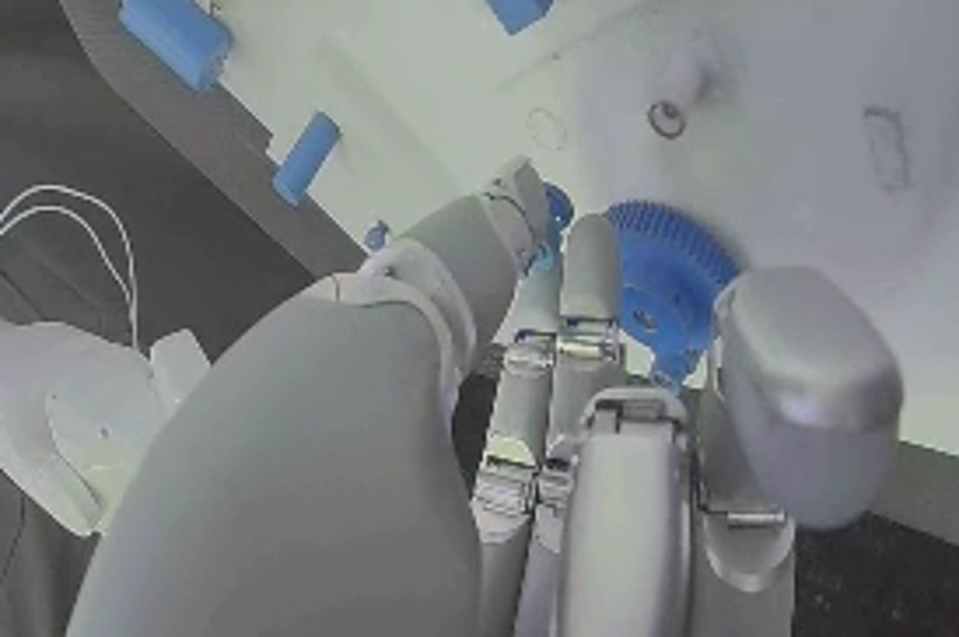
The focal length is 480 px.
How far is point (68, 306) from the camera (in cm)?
111.7
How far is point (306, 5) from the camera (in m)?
0.17
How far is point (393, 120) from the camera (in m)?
0.20
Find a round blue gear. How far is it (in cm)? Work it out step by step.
Pixel: (673, 271)
Edges: (670, 206), (686, 373)
Apparent size = √((686 - 670)² + (373 - 206)²) = 168 px
True size ≈ 5.3 cm
Depth = focal length · true size / apparent size = 480 · 5.3 / 168 = 15.1 cm
